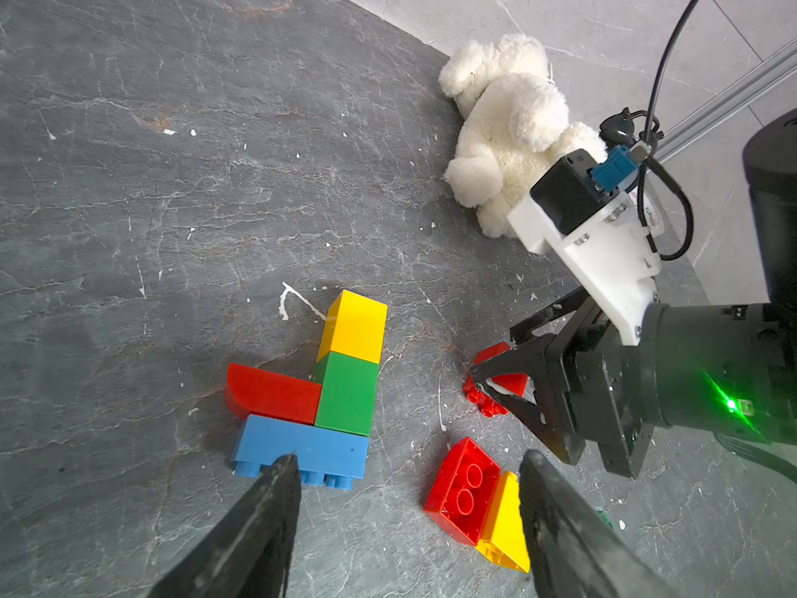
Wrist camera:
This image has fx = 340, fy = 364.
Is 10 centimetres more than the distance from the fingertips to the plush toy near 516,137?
no
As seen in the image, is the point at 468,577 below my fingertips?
yes
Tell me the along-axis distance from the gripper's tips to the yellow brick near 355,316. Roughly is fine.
5 inches
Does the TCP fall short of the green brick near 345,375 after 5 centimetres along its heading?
yes
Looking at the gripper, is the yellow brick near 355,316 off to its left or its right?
left
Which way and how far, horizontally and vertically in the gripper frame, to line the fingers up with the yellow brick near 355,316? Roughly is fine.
left: 1 inch; down: 1 inch
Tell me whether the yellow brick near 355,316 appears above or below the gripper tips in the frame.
above
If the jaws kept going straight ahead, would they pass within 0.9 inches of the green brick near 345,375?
no
